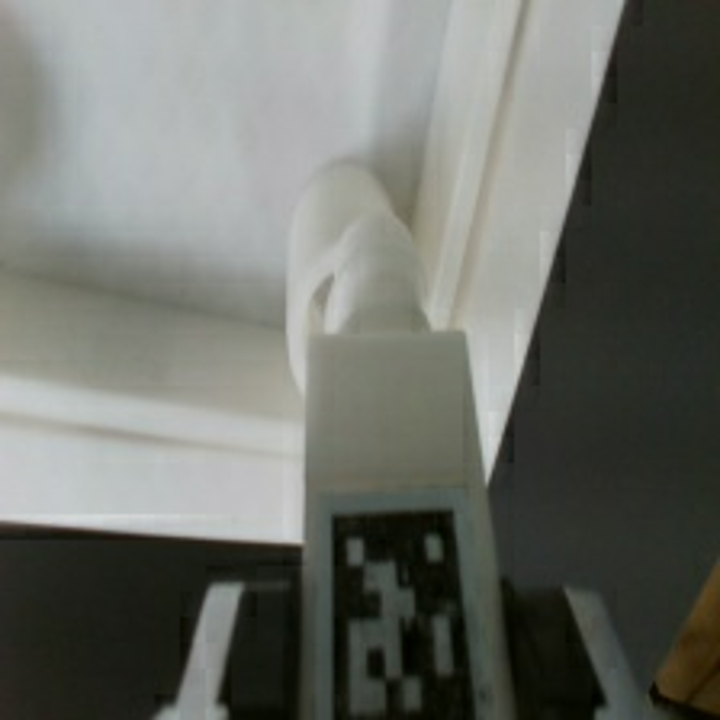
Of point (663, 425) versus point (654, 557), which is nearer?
point (663, 425)

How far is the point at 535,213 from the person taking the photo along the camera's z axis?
12.7cm

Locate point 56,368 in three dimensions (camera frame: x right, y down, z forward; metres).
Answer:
(-0.080, 0.002, 0.133)

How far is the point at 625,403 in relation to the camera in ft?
0.630

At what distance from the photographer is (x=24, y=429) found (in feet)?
0.438

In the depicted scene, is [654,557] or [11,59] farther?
[654,557]

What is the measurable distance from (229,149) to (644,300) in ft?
0.458

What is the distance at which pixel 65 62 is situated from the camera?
0.126 m

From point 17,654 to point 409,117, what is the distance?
193 millimetres

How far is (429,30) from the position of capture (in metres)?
0.133

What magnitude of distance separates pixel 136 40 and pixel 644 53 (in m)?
0.137

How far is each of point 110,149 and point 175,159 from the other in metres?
0.016

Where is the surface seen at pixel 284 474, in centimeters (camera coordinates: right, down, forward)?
(-2.4, 2.0, 14.9)

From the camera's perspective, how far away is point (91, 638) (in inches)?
8.00

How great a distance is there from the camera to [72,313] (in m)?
0.143

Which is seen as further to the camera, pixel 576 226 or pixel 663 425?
pixel 663 425

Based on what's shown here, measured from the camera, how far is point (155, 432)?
137 millimetres

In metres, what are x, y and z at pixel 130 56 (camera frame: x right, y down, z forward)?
(-0.059, -0.042, 0.127)

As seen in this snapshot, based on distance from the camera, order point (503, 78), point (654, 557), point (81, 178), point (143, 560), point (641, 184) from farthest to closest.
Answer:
1. point (654, 557)
2. point (143, 560)
3. point (641, 184)
4. point (81, 178)
5. point (503, 78)

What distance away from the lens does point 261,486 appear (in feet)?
0.492

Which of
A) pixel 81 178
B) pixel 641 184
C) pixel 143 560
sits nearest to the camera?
pixel 81 178

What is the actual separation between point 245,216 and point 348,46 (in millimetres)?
40

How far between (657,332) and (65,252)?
0.192 meters
